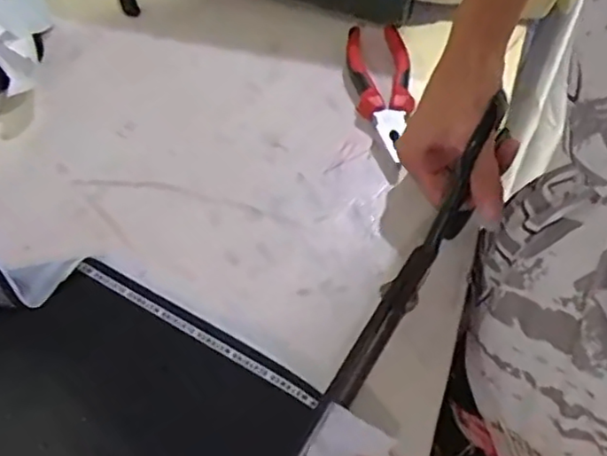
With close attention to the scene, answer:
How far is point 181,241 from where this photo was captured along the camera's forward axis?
458mm

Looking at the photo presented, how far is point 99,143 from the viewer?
1.727ft

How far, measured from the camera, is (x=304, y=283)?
1.453 ft

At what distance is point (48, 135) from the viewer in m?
0.533

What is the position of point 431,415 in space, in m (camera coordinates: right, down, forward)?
(0.079, 0.116, 0.388)

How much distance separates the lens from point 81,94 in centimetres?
55.5

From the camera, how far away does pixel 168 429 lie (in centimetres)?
39.8

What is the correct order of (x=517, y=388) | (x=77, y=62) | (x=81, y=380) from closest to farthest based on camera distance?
(x=517, y=388) < (x=81, y=380) < (x=77, y=62)

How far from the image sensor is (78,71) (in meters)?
0.574

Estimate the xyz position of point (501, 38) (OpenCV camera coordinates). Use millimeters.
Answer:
(126, -120, 399)

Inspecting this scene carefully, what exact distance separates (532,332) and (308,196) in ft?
0.647

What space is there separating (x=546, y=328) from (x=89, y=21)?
0.507m

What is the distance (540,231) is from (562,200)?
0.023 metres

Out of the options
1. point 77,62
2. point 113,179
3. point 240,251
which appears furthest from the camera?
point 77,62

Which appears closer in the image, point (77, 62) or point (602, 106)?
point (602, 106)

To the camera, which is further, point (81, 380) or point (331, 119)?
point (331, 119)

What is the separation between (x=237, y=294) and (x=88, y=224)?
5.20 inches

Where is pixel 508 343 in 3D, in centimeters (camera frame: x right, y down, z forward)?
(12.4, 7.0, 38.0)

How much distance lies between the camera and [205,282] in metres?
0.444

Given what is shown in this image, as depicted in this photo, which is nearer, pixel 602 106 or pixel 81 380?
pixel 602 106

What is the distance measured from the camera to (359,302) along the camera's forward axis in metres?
0.441

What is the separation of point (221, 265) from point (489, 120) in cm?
20.6

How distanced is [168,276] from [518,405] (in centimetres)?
24.6
